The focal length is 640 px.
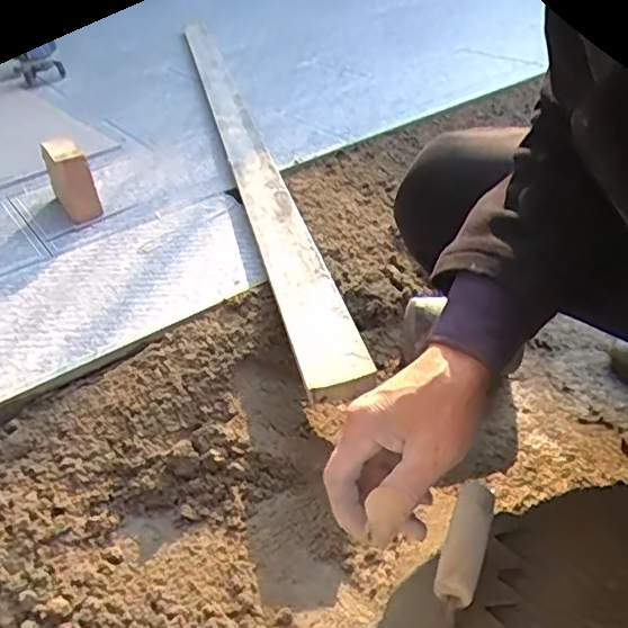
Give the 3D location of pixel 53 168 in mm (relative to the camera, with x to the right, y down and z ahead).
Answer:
(-454, -254, 1107)

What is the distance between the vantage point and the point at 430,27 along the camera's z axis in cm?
183.4

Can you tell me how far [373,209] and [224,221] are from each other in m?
0.241

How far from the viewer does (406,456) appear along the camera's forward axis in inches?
16.07

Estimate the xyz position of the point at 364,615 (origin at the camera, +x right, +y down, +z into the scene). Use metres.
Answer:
(0.043, 0.259, 0.546)

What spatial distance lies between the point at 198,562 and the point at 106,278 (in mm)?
473

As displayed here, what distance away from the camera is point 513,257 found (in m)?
0.437

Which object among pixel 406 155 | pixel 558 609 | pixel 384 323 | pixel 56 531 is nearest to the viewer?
pixel 558 609

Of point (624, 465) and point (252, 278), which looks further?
point (252, 278)

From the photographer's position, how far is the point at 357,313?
82.8cm

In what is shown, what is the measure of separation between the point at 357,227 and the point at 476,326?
22.46 inches

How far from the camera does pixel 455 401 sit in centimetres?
40.1

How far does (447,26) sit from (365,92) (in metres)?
0.558

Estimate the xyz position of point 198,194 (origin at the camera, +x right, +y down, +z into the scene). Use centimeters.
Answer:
(-20.4, -21.1, 112.2)

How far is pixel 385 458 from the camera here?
0.451 m

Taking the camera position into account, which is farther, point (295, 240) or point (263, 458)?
point (295, 240)

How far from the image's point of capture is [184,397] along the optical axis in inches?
28.60

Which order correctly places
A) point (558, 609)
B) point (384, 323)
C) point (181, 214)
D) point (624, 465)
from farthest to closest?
point (181, 214)
point (384, 323)
point (624, 465)
point (558, 609)

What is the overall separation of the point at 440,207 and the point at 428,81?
1.055m

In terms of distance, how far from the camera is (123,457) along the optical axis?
2.207ft

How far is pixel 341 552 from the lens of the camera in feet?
1.947

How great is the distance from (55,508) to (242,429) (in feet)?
0.655

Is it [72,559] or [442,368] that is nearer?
[442,368]
